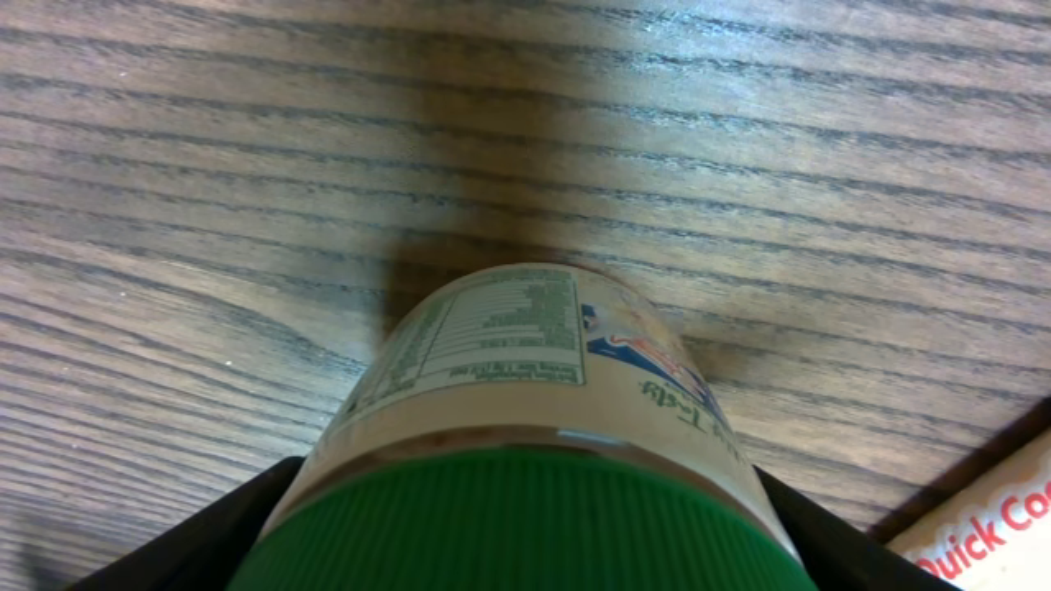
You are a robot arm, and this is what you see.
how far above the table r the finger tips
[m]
0.025 m
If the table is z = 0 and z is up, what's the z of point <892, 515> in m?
0.000 m
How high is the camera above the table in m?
0.102 m
